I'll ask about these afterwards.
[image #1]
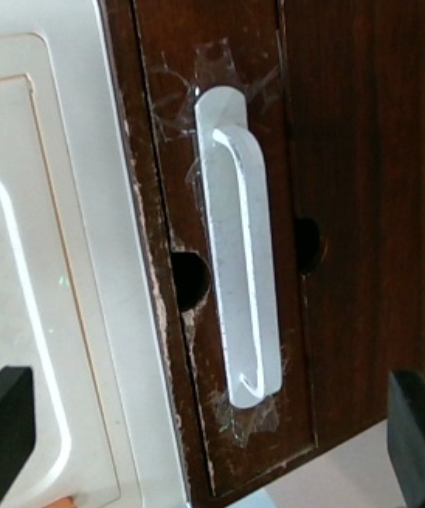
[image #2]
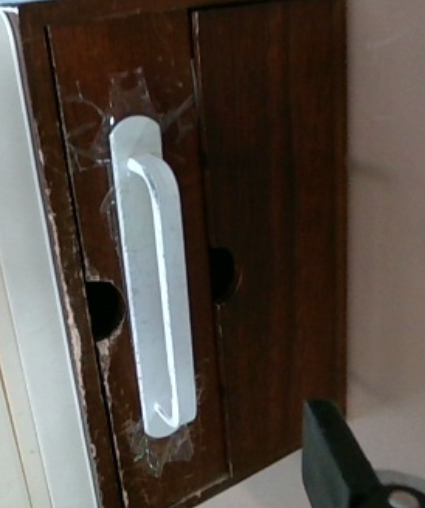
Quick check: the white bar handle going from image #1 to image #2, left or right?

left

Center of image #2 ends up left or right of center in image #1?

right

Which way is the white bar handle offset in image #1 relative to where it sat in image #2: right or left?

right

